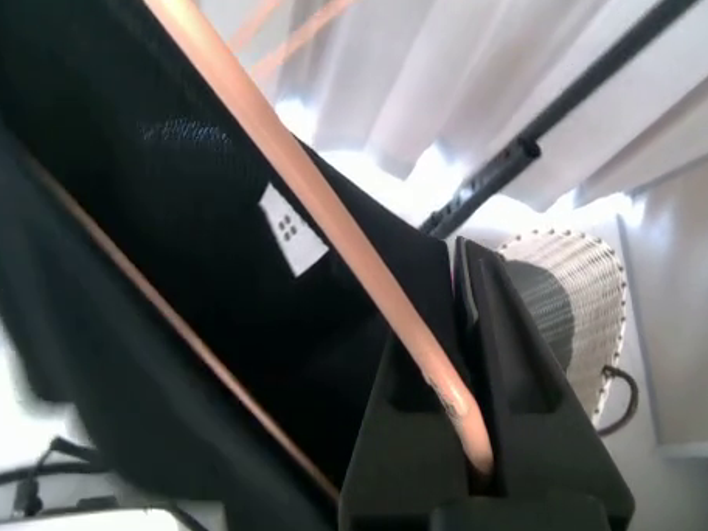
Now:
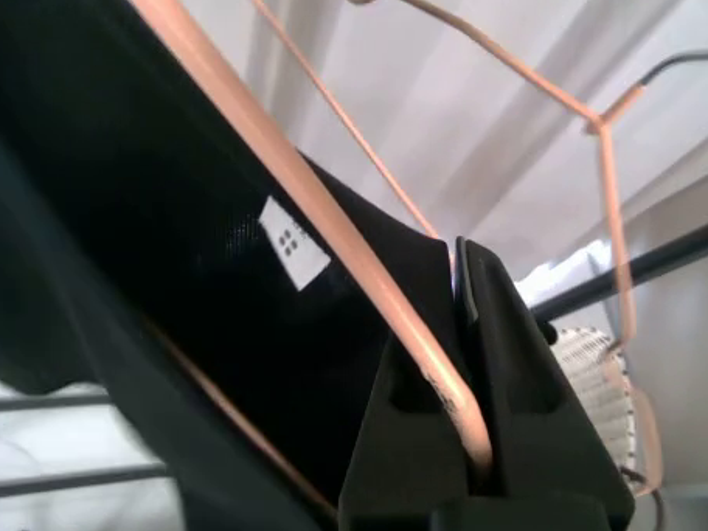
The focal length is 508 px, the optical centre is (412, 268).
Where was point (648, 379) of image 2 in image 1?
[659, 339]
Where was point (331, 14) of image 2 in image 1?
out of view
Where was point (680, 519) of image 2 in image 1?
[672, 479]
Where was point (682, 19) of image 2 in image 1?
out of view
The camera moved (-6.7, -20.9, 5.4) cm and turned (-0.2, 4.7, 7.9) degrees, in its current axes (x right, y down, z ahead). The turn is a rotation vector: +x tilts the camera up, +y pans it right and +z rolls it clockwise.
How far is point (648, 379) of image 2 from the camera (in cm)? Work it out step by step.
In image 1: (659, 339)
Lens distortion: small
With the camera's turn undone = (659, 339) rotated by (0.2, -4.7, -7.9) degrees = (616, 304)
Parallax in y = 304 - 379 = -75 px
Pixels from centre = 304 - 268 = 36 px
Depth = (focal length * move down - pixels from centre * move ahead) / parallax = (508 * (-20.9) - 36 * 5.4) / (-75) = (-10617.2 - 194.4) / (-75) = -10811.6 / (-75) = 144.2 cm
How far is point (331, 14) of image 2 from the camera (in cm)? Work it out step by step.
In image 1: out of view, so can't triangulate
Depth ~ 61.8 cm
